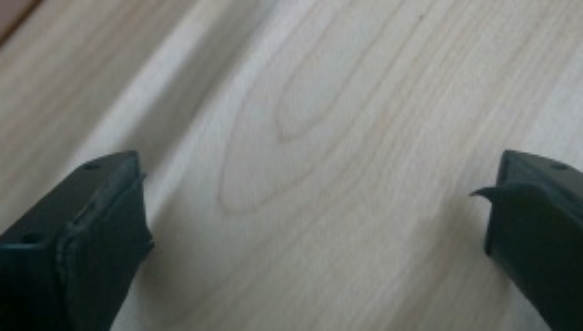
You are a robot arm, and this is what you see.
the depth at the point at column 131, row 312?
Close to 9.9 centimetres.

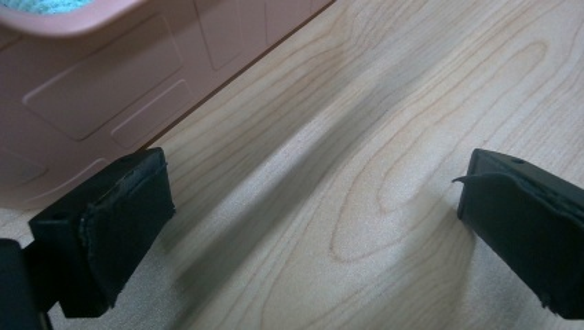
the depth at the point at column 179, row 125?
Close to 10.8 centimetres.

